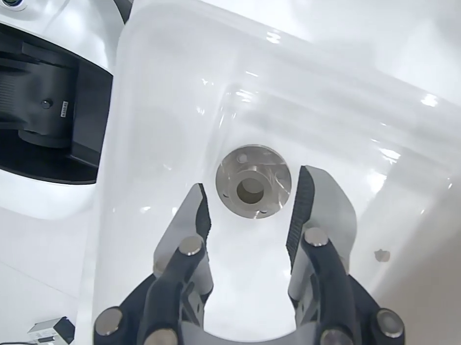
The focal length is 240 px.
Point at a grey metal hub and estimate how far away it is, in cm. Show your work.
Pixel: (254, 183)
Opposite edges: (215, 181), (291, 181)
Size in pixels = 291 - 215 = 76 px
Physical size ≈ 5.5 cm
Depth = focal length × physical size / size in pixels = 240 × 5.5 / 76 = 17.4 cm
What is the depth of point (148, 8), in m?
0.149
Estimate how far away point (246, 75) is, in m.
0.158
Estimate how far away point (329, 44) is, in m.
0.146
